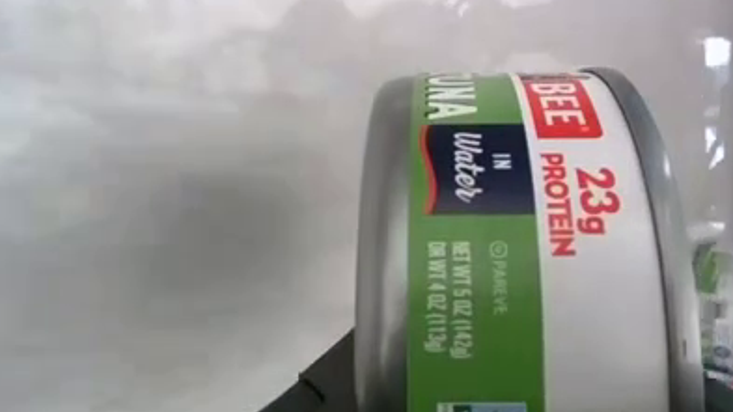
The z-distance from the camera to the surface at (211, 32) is 13.0cm.
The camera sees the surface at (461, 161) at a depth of 7.1cm.
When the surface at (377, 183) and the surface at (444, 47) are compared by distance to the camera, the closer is the surface at (377, 183).
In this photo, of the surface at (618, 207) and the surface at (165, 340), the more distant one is the surface at (165, 340).
